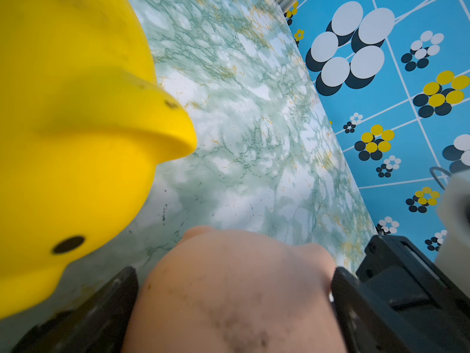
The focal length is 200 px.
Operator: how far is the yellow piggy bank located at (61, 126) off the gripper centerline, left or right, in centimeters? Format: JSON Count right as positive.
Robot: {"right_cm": -4.4}
